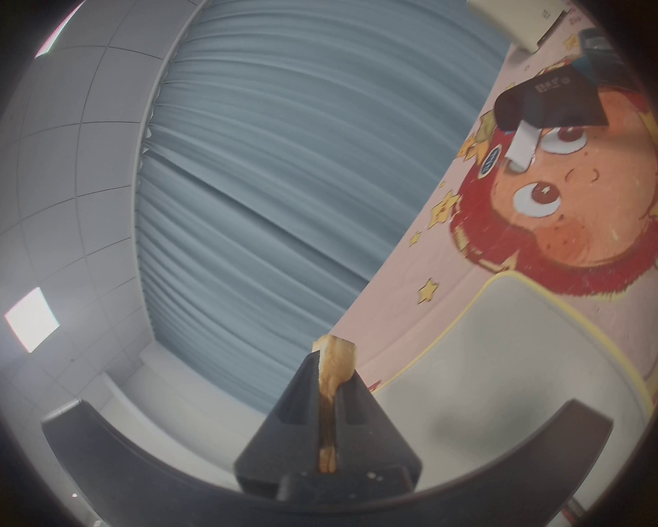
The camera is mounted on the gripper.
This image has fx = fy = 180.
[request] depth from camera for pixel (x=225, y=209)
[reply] 3.3 feet
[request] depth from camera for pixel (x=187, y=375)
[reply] 7.2 feet
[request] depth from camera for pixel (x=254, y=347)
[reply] 5.0 feet
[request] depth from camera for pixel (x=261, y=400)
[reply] 6.8 feet
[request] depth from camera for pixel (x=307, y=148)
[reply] 2.6 feet
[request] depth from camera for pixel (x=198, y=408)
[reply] 6.4 feet
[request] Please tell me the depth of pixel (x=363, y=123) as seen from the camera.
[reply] 2.3 feet
